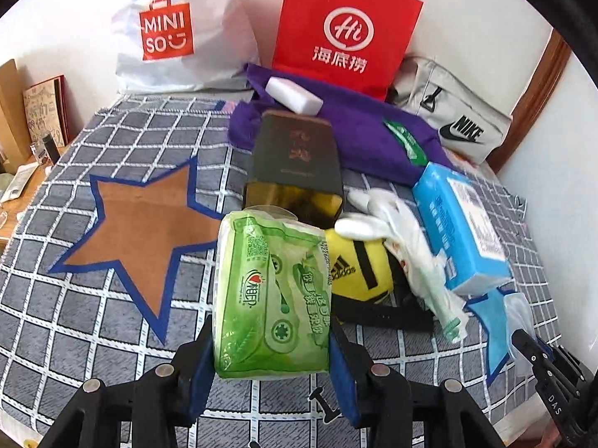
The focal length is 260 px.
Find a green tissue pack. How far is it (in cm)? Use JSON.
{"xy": [272, 291], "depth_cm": 10.1}
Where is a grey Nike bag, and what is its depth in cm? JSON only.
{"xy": [470, 127], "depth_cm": 37.0}
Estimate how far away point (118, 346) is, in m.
0.159
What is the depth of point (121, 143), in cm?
26.5
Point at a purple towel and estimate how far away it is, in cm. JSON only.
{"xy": [382, 156], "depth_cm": 27.8}
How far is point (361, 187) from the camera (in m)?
0.289
